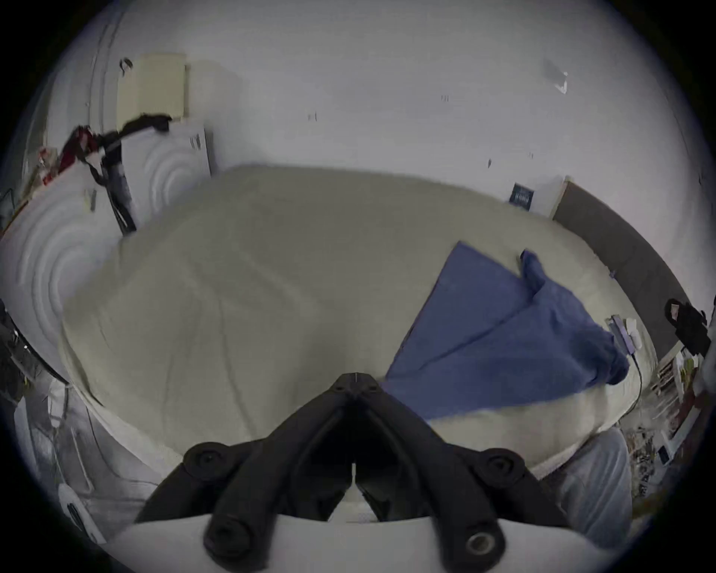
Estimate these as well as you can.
* **farther one between point [200, 205] and point [492, 149]:** point [492, 149]
* **point [474, 332] minus point [211, 351] depth:** 0.06 m
* **point [474, 332]–point [401, 395] distance:** 0.15 m
* **point [357, 155] depth estimate:** 0.95 m
* **closer to viewer point [511, 170] vs point [401, 395]:** point [401, 395]
